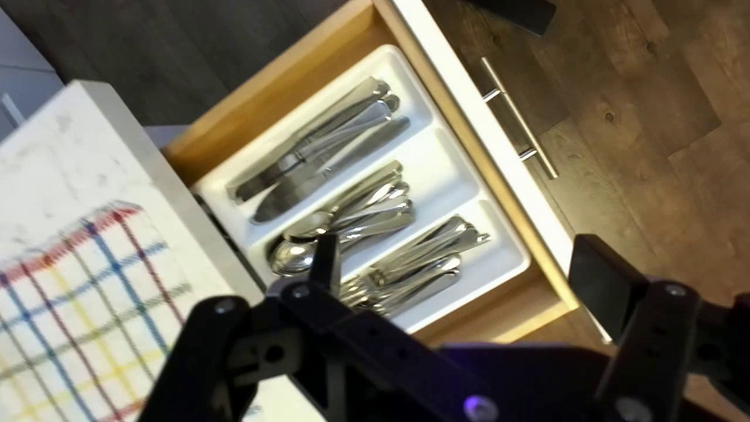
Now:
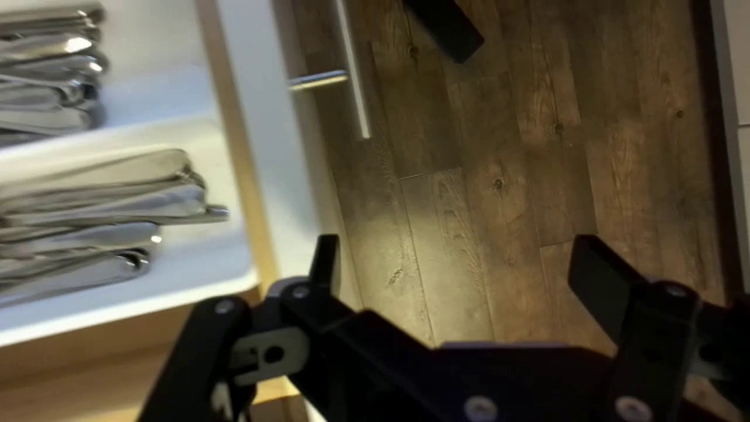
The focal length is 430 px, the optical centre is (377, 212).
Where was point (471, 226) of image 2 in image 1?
[597, 161]
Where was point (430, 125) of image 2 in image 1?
[531, 92]
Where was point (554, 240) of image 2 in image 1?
[680, 144]
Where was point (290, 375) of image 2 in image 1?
on the gripper
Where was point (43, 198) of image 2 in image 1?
[403, 259]
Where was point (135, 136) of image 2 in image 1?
[444, 217]
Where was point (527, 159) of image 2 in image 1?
[628, 86]
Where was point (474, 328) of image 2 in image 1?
[628, 244]
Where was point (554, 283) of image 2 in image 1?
[692, 182]
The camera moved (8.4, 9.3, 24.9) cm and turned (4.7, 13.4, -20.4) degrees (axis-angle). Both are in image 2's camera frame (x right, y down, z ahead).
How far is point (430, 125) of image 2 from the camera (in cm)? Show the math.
Match in image 1: (531, 92)
Lens distortion: small
Corrected for the turn = (531, 92) rotated by (-4.7, -13.4, 20.4) degrees = (448, 174)
Shift in y = 174 - 125 = 49 px
Pixels from centre = 174 - 212 = -38 px
Depth = (focal length * move down - pixels from centre * move ahead) / shift = (430 * 9.3 - (-38) * 24.9) / 49 = (3999 - (-946.2)) / 49 = 4945.2 / 49 = 100.9 cm
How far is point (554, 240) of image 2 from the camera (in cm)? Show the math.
Match in image 1: (680, 144)
Lens distortion: small
Corrected for the turn = (680, 144) rotated by (-4.7, -13.4, 20.4) degrees = (548, 265)
Shift in y = 265 - 240 = 25 px
Pixels from centre = 265 - 212 = 53 px
Depth = (focal length * move down - pixels from centre * move ahead) / shift = (430 * 9.3 - 53 * 24.9) / 25 = (3999 - 1319.7) / 25 = 2679.3 / 25 = 107.2 cm
